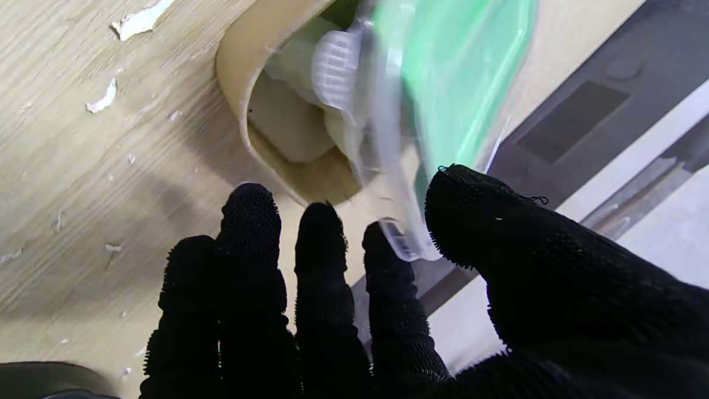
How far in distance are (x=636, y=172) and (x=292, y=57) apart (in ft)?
1.309

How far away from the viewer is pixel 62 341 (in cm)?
19.0

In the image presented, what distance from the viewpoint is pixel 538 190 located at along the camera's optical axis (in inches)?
15.36

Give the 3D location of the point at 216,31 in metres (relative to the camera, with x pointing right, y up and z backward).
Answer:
(-0.059, 0.071, -0.135)

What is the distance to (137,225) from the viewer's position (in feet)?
0.562

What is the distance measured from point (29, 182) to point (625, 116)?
0.531 m

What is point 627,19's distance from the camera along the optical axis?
43.1 cm

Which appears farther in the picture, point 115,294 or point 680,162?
point 680,162

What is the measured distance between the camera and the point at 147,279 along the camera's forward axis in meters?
0.201

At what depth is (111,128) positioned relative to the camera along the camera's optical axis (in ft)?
0.438

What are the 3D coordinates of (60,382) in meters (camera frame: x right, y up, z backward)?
(-0.178, -0.111, -0.188)

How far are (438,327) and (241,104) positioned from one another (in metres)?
0.346

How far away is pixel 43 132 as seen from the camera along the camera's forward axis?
11.9 centimetres

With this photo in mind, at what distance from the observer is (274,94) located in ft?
0.570

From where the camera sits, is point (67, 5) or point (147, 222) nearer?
point (67, 5)

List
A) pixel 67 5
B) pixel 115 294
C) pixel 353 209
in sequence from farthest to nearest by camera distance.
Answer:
pixel 353 209 → pixel 115 294 → pixel 67 5

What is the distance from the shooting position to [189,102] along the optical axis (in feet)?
0.483

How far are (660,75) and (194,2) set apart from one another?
1.671 feet

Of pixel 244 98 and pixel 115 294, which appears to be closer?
pixel 244 98

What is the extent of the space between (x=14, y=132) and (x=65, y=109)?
19 mm

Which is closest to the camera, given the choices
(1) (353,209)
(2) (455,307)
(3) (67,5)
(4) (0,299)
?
(3) (67,5)

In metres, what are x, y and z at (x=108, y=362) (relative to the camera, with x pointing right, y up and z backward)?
(-0.179, -0.118, -0.228)

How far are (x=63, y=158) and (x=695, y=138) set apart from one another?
535mm
